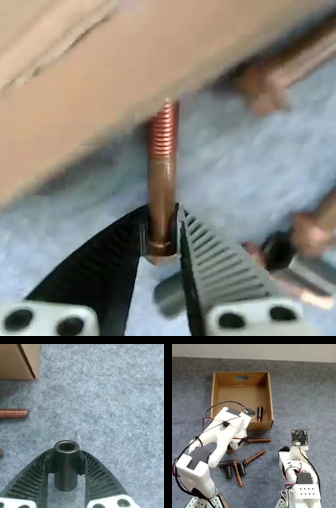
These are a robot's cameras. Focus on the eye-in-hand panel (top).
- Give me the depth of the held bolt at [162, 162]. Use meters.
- Close to 0.100 m.
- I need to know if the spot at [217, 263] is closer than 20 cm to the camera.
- yes
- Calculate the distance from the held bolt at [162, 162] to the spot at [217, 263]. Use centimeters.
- Around 3.4 cm.
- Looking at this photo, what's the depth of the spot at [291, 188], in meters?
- That's 0.114 m.
